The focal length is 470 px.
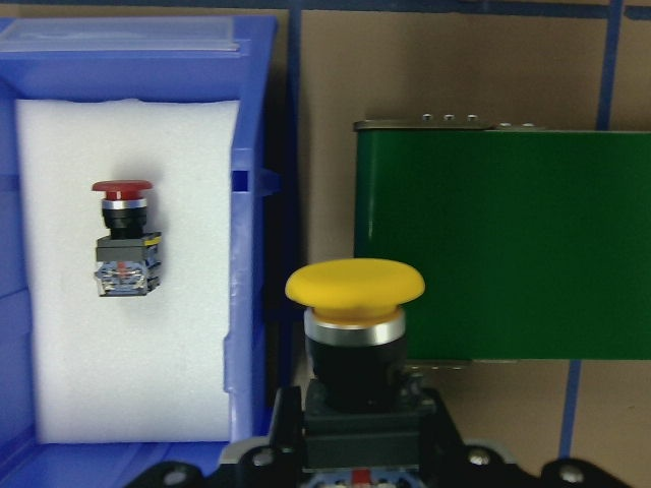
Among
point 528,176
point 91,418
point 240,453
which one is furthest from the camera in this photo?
point 91,418

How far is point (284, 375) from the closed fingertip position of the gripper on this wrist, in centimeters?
24.3

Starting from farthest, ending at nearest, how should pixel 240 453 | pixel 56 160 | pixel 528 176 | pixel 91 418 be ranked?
pixel 91 418 → pixel 56 160 → pixel 528 176 → pixel 240 453

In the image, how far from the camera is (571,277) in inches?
12.20

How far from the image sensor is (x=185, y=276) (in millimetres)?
350

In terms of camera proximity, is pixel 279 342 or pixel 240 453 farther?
pixel 279 342

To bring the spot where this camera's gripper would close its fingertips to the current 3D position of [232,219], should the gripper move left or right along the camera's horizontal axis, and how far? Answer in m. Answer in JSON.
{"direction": "left", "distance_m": 0.060}

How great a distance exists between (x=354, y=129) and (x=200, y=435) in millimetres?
257

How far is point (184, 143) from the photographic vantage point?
33.8 cm

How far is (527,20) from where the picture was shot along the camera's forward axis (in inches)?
13.98

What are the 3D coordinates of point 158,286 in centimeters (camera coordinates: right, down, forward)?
(-12.6, 3.0, 35.1)

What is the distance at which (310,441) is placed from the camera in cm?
12.8

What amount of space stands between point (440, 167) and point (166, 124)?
7.63 inches

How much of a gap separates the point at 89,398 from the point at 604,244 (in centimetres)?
38.6

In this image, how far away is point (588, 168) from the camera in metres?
0.301

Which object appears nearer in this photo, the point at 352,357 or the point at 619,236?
the point at 352,357

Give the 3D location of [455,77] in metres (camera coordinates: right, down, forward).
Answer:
(0.097, -0.129, 0.361)

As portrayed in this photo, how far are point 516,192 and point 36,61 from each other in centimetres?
31.8

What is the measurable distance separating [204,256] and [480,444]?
267mm

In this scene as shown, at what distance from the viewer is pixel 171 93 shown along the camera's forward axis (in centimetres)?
33.0

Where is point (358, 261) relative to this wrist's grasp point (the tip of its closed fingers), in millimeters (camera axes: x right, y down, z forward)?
(-2, -52, 1)

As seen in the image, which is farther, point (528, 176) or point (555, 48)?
point (555, 48)

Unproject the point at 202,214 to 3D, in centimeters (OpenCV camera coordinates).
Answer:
(-9.1, -2.3, 34.4)

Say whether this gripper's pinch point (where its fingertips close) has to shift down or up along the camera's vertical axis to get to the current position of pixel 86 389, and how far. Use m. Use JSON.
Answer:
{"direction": "down", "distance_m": 0.053}

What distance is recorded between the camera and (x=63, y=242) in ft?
1.139

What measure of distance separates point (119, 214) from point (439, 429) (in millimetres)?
262

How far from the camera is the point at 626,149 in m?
0.299
